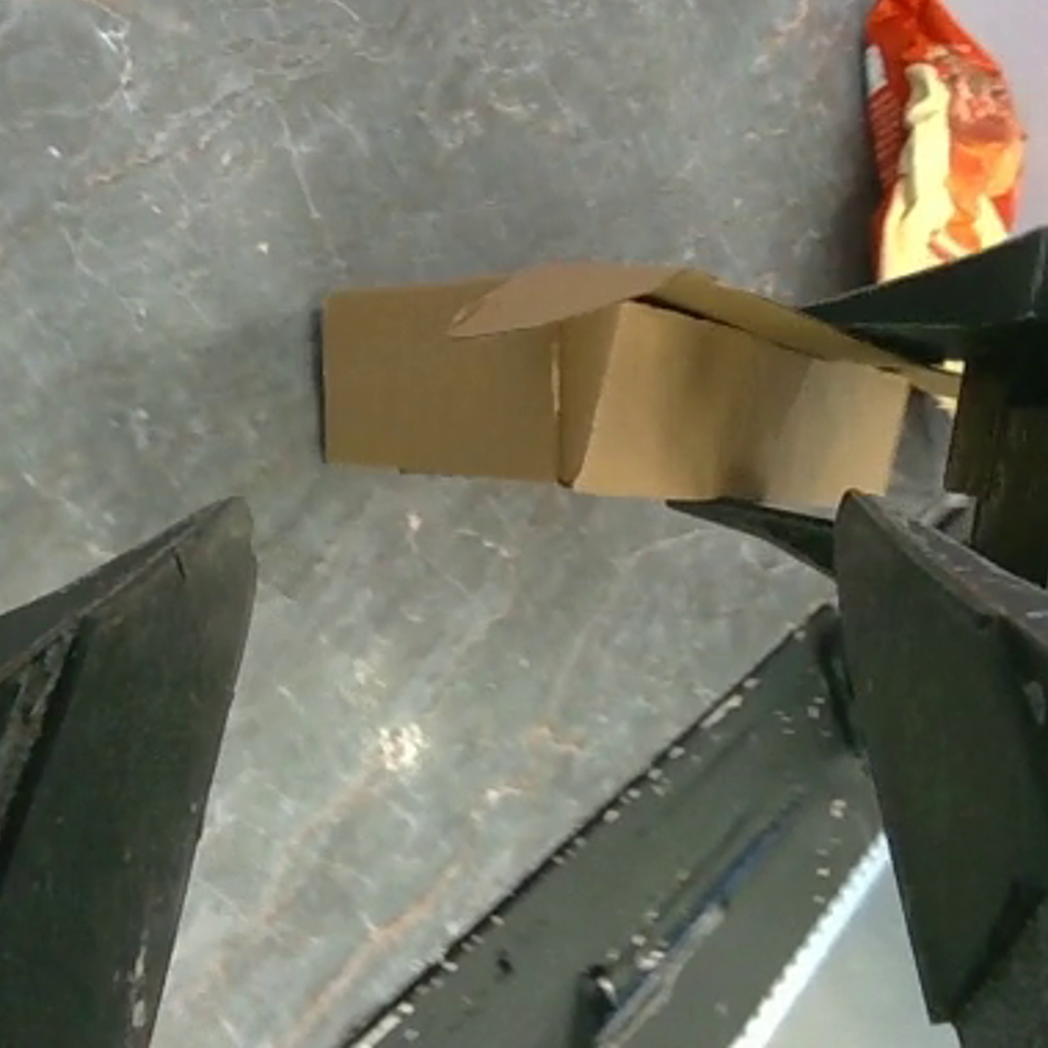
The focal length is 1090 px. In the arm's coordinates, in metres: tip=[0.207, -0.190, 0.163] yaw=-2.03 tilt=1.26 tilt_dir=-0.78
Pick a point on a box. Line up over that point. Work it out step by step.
Box: at (610, 379)
Where the gripper would land: (67, 594)
Offset right in the image ≈ 0.081 m
Offset up in the image ≈ 0.049 m
Image right, in the arm's axes = (cos(yaw), sin(yaw)) = (cos(-2.03), sin(-2.03)) = (-0.443, -0.896)
Image up, in the arm's axes = (-sin(yaw), cos(yaw)) = (0.896, -0.443)
Move = offset right × image right + offset up × image up = 0.081 × (-0.443, -0.896) + 0.049 × (0.896, -0.443) = (0.008, -0.094) m
New position = tip + move = (0.207, -0.190) + (0.008, -0.094) = (0.215, -0.284) m
Length of the move = √(0.008² + (-0.094)²) = 0.094 m
Lined up before the move (within 0.02 m)? 0.094 ≥ 0.02, so no
